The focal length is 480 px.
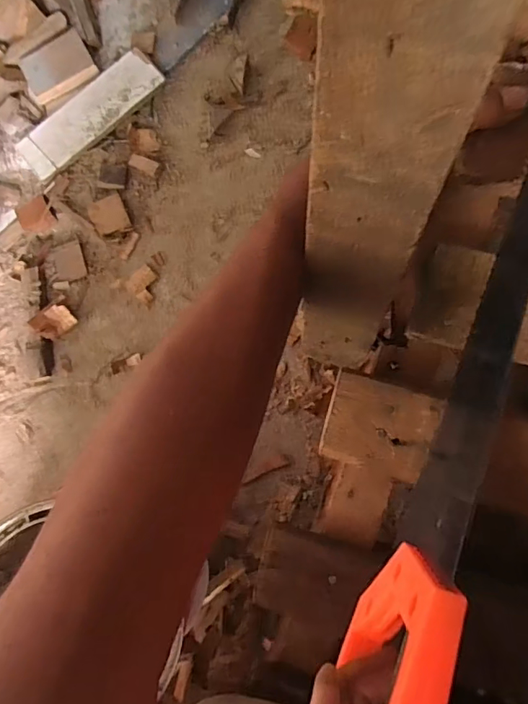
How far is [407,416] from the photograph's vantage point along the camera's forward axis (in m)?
0.30

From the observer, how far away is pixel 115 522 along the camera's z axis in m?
0.17

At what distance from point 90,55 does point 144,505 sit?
56.8cm

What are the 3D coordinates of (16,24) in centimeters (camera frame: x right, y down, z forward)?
(-29.4, -38.8, 55.0)

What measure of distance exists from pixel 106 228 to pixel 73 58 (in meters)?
0.21

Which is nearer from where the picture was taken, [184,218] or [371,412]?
[371,412]

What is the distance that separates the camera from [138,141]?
0.54m

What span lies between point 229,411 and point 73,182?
433mm

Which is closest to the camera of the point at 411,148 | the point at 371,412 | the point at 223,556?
the point at 411,148

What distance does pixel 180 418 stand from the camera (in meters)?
0.20

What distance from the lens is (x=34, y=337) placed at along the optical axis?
0.51 m

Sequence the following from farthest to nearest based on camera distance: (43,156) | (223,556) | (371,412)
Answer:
(43,156)
(223,556)
(371,412)

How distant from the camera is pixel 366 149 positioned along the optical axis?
166 mm

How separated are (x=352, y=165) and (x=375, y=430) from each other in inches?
7.09

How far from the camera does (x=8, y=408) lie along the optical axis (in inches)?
20.15

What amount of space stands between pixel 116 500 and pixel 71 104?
530 millimetres

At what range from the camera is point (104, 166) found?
535mm

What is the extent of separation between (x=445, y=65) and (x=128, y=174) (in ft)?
1.55

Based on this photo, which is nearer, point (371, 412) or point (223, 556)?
point (371, 412)

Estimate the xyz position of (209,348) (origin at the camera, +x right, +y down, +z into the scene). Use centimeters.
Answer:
(-2.4, -0.2, 20.9)

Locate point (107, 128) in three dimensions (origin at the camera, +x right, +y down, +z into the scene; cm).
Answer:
(-17.7, -25.3, 53.1)

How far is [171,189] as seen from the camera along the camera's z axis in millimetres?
532

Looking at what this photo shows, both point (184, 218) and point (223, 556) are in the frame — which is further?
point (184, 218)
